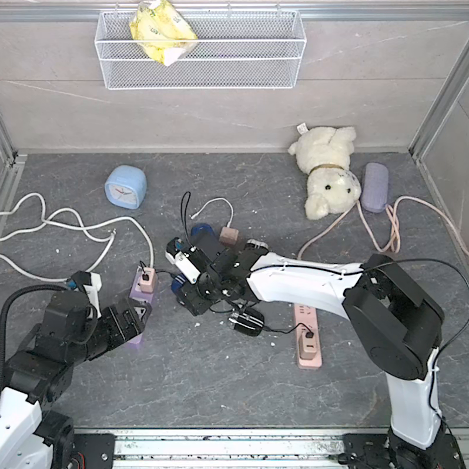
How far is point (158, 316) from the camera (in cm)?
92.1
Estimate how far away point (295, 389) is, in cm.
82.9
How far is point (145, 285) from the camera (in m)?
0.898
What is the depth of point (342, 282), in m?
0.544
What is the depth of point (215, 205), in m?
1.100
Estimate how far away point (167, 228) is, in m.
1.072
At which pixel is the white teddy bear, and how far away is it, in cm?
(333, 186), 104.8 cm
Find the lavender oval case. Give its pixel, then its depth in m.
(374, 194), 1.096 m
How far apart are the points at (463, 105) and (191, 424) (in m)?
0.997
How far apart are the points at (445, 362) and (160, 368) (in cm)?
57.2
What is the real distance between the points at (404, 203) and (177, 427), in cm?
77.1
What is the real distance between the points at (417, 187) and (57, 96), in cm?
99.3
